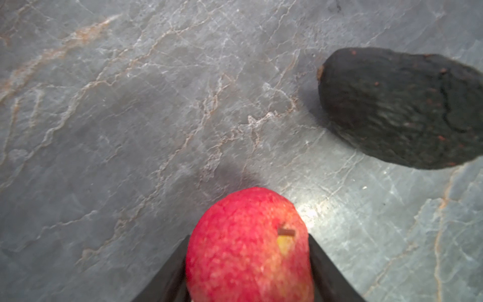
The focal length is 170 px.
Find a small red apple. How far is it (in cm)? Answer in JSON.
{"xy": [249, 259], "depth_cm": 6.0}
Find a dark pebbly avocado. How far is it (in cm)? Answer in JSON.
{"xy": [403, 103], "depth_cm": 7.6}
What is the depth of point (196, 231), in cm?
7.6
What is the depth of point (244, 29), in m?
0.122
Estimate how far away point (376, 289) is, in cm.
11.3
